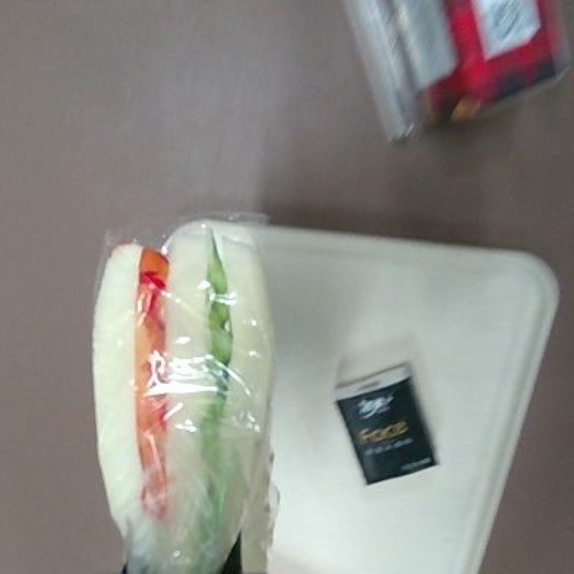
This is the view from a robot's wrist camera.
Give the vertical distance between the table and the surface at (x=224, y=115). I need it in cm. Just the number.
0.0
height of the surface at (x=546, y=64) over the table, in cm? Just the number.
11.0
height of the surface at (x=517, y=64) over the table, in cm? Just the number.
11.0
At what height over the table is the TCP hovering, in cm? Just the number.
26.2
